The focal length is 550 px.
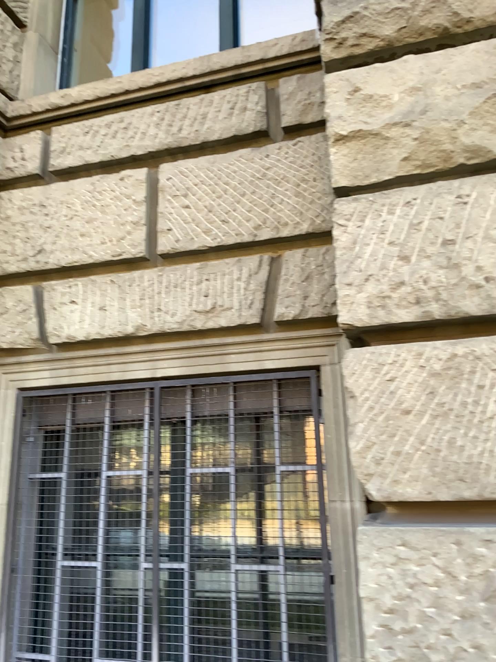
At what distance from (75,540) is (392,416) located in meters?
1.53

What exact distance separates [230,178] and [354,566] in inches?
62.6

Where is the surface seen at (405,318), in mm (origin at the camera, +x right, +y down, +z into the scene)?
(474, -17, 1633)

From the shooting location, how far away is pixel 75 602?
7.46ft

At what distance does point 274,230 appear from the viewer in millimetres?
2252

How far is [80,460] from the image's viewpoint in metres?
2.41

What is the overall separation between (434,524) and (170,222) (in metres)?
1.60

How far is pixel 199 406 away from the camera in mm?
2363

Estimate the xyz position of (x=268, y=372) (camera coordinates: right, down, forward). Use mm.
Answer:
(89, 199, 2252)

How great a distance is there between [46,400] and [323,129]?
5.76 ft

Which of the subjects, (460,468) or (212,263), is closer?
(460,468)

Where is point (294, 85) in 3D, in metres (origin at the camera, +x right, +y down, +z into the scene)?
(0.21, -1.06, 2.43)

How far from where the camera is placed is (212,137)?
2.45 m

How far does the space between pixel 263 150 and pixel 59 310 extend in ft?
3.79

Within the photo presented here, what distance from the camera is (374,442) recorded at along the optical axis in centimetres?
157

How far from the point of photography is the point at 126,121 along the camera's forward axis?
103 inches

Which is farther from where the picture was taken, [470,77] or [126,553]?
[126,553]

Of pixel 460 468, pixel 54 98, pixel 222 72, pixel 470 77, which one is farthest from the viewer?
pixel 54 98

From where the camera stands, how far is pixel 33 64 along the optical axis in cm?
306

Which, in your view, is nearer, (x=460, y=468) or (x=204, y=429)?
(x=460, y=468)

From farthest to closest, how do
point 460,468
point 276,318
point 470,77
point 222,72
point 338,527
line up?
1. point 222,72
2. point 276,318
3. point 338,527
4. point 470,77
5. point 460,468

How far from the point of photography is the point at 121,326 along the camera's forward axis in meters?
2.35

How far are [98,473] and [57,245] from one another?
1.06 m
